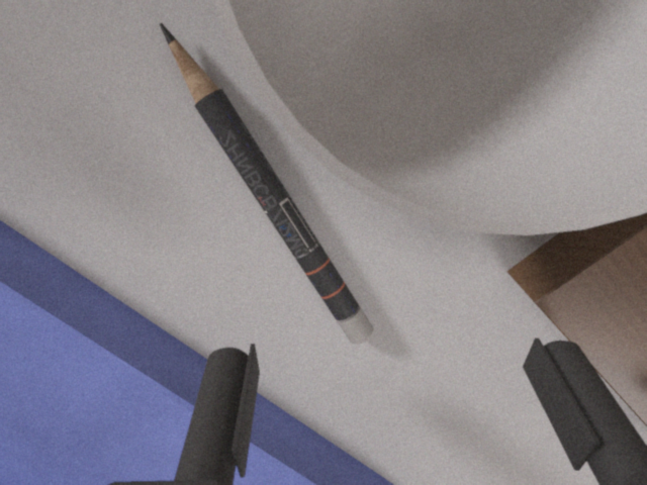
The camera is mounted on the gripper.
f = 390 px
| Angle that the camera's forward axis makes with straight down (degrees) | 21° |
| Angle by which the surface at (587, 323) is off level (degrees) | 0° |
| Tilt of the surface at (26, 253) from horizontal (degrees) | 90° |
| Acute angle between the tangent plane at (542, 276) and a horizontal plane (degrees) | 90° |
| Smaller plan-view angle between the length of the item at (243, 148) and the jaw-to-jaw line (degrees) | 60° |
